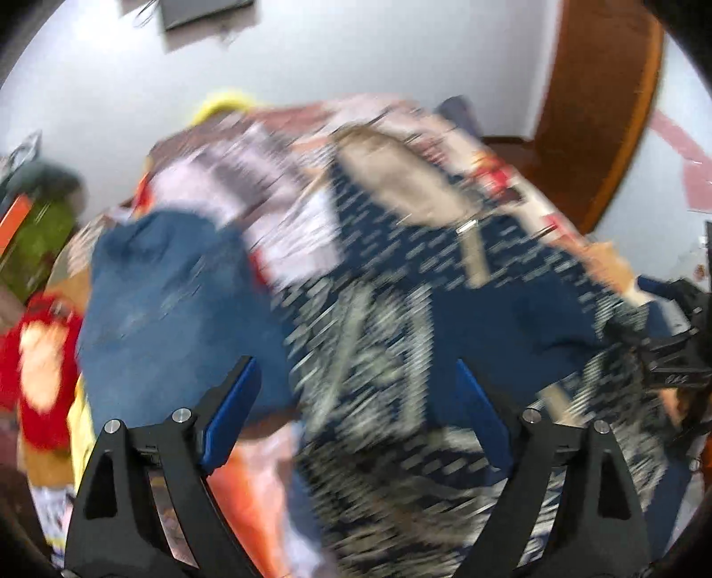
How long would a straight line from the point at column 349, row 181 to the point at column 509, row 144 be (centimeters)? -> around 203.6 cm
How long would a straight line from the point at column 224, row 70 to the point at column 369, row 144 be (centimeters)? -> around 98.3 cm
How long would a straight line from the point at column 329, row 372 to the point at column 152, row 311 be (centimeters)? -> around 18.9 cm
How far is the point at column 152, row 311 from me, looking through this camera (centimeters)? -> around 21.8 cm
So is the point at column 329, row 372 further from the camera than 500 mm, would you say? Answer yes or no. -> no
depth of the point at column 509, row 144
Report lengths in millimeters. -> around 1684 mm
